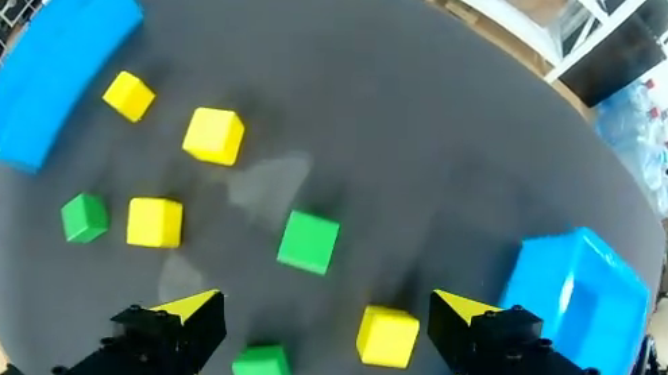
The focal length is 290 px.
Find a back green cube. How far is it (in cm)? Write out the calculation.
Pixel: (309, 242)
Edges: (299, 269), (317, 216)
Span in the image = sqrt((317 - 299)**2 + (269 - 216)**2) = 56 px
Physical span ~ 3.2 cm
Depth = focal length * physical span / span in the image = 290 * 3.2 / 56 = 16.6 cm
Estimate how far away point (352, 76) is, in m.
0.216
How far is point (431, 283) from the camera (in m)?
0.189
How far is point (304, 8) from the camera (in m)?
0.229
